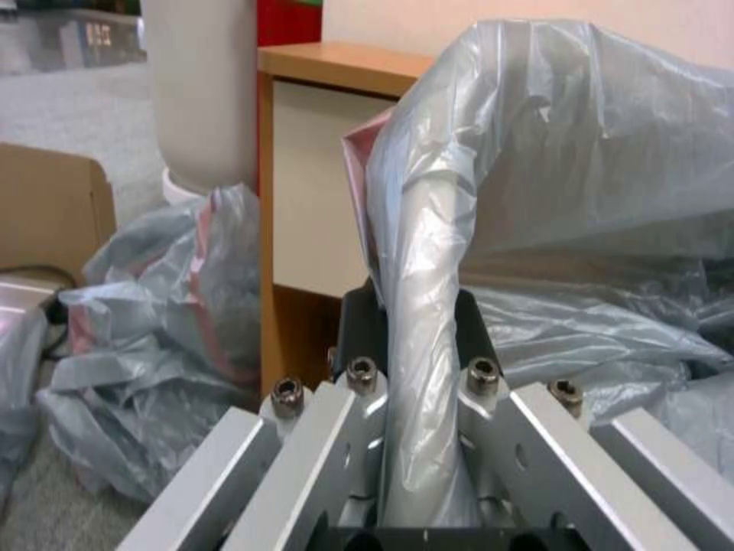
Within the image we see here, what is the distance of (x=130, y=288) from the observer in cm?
46.6

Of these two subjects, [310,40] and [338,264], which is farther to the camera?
[310,40]

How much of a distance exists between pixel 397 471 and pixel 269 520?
3.9 cm

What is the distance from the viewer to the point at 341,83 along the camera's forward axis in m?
0.292

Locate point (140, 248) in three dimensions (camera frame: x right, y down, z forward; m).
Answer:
(-0.416, -0.040, 0.684)

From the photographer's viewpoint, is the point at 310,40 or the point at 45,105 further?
the point at 45,105

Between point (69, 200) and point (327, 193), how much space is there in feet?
2.138

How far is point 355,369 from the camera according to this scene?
102 mm

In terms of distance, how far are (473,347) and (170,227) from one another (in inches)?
27.89

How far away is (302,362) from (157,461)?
199 mm

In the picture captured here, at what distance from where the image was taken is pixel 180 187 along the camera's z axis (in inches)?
38.89

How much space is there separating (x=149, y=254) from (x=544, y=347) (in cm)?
70.2

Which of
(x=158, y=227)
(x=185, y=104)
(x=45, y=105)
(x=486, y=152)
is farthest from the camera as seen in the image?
(x=45, y=105)

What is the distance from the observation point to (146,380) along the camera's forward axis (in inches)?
16.62

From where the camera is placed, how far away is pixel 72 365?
1.478ft

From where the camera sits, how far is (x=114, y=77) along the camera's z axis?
7.802 ft

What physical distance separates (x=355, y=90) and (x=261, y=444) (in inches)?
10.28

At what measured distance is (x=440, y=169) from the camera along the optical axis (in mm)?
115

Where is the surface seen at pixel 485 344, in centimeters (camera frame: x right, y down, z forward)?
(3.5, 1.5, 10.9)

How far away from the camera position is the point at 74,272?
0.747m

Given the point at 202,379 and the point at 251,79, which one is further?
the point at 251,79

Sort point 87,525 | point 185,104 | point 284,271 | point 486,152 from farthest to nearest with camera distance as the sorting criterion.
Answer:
point 185,104
point 87,525
point 284,271
point 486,152

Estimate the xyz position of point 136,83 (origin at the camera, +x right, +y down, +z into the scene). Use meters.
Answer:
(-1.437, -0.910, 2.317)
